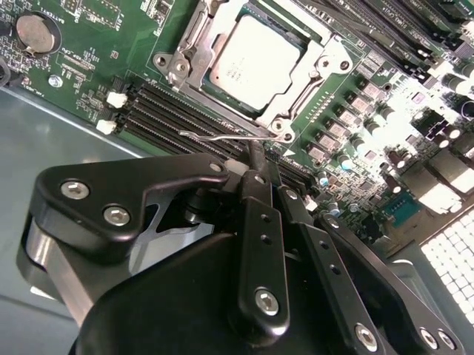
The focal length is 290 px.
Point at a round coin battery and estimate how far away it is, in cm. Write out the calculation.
Location: (33, 32)
Edge pixels: (20, 42), (55, 23)
Size in the image = √((55 − 20)² + (42 − 23)²) = 40 px
Physical size ≈ 2.3 cm
Depth = focal length × physical size ÷ size in the image = 290 × 2.3 ÷ 40 = 16.7 cm
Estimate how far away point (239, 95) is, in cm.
17.7
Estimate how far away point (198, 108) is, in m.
0.189
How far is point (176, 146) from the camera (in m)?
0.205
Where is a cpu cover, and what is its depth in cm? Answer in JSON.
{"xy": [314, 70], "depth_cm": 17.3}
